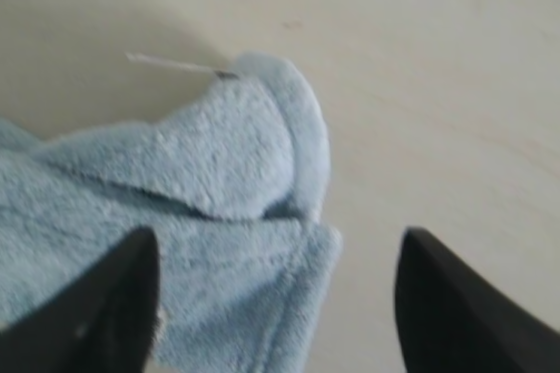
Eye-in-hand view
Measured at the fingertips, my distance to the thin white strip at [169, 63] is 172 mm.
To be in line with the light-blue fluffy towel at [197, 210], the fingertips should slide 35 mm to the left.
